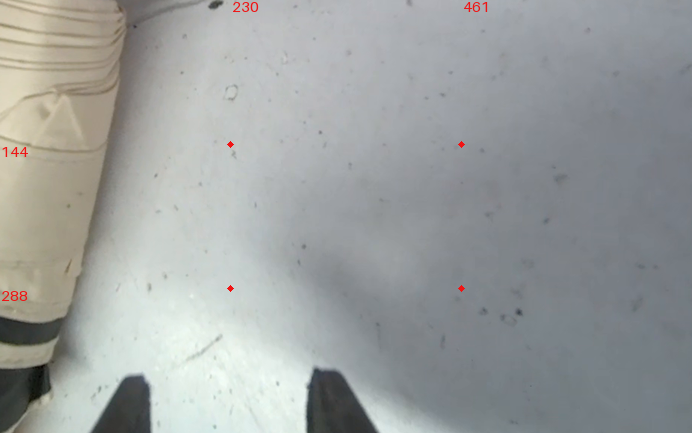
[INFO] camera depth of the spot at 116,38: 115 mm
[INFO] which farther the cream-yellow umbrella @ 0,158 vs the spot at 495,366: The spot at 495,366
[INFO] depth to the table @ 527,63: 123 mm
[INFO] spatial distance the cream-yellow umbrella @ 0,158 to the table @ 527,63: 125 mm
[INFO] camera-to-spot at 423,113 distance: 127 mm
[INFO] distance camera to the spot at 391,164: 130 mm
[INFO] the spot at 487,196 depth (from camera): 128 mm
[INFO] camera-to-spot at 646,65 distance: 120 mm
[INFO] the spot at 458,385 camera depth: 134 mm
